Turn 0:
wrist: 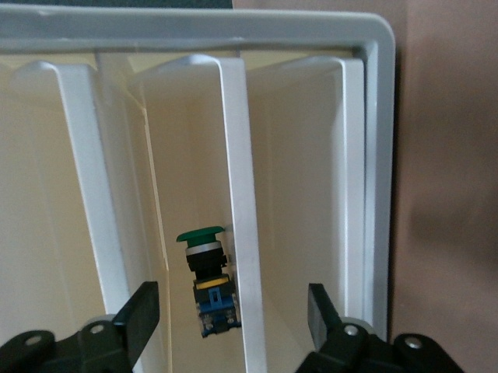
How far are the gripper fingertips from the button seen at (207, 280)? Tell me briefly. approx 7.0 cm
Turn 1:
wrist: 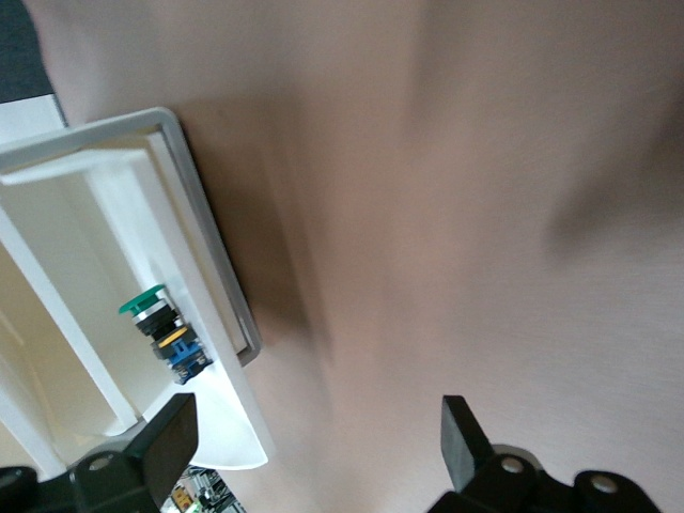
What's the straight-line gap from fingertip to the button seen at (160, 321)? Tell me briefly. 21.2 cm in a straight line.
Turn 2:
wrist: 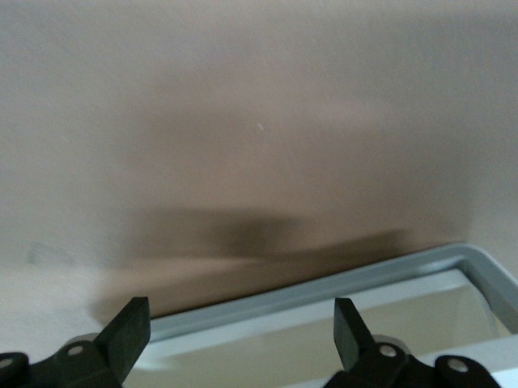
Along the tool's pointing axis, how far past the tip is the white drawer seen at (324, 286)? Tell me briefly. Approx. 4.1 cm.
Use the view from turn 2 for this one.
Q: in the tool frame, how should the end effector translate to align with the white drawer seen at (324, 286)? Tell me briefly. About 5.2 cm right and 0.0 cm up.
